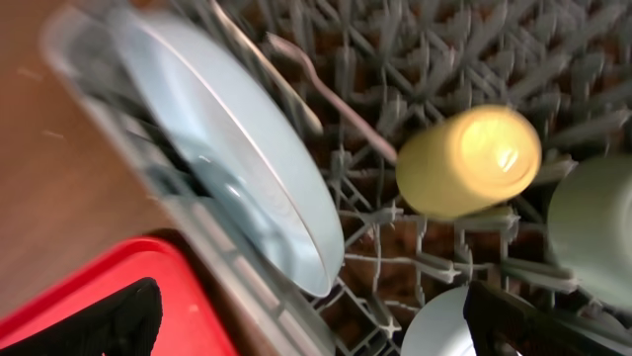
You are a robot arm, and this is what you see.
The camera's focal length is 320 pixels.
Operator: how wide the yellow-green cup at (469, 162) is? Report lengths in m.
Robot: It's about 0.059 m across.
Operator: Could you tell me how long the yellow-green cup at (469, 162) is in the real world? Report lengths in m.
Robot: Estimated 0.104 m.
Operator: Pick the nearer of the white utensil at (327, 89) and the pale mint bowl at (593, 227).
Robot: the pale mint bowl
